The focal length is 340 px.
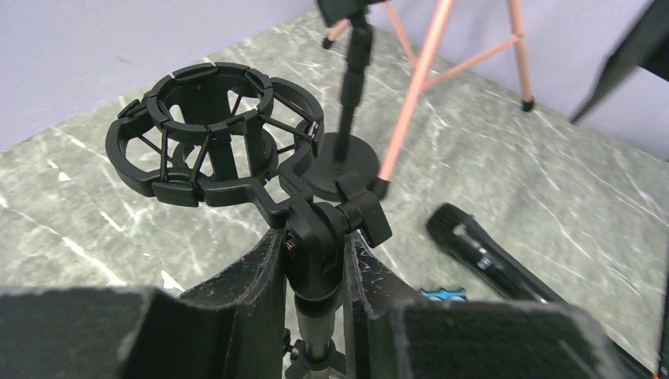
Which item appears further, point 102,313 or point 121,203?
point 121,203

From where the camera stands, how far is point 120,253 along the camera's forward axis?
342 millimetres

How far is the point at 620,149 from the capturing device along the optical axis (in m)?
0.537

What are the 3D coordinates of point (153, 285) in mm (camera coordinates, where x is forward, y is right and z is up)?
(326, -174, -90)

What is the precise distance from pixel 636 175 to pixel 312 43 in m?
0.566

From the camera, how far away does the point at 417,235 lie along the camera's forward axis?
1.293ft

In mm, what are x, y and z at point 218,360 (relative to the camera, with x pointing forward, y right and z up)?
(56, -19, -28)

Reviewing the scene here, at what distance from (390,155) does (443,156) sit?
0.398 ft

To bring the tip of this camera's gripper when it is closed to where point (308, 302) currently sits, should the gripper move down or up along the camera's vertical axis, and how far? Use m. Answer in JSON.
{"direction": "down", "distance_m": 0.028}

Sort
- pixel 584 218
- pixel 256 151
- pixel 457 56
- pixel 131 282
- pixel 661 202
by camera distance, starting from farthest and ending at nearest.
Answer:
1. pixel 457 56
2. pixel 661 202
3. pixel 584 218
4. pixel 131 282
5. pixel 256 151

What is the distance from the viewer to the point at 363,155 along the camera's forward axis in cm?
44.3

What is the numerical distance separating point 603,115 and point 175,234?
680 millimetres

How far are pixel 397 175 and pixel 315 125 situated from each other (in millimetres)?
304

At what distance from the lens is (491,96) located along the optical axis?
0.588m

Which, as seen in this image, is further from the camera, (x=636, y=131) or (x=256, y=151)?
(x=636, y=131)

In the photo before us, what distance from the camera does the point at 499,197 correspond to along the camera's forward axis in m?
0.444

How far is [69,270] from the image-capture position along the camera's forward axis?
0.327m

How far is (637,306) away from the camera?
367mm

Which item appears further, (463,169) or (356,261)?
(463,169)

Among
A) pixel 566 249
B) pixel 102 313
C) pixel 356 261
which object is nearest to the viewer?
pixel 102 313

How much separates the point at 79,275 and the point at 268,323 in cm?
33.0

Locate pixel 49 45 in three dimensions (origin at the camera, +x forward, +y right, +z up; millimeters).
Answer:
(398, -336, 173)

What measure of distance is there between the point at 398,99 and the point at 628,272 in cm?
37.7

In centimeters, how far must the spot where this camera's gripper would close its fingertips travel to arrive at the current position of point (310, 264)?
3.4

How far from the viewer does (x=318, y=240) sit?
11.1 cm

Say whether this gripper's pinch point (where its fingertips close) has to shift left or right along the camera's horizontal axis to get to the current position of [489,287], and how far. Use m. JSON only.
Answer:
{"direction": "right", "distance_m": 0.172}

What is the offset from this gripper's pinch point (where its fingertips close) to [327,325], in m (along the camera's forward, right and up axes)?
(0.012, 0.003, -0.046)
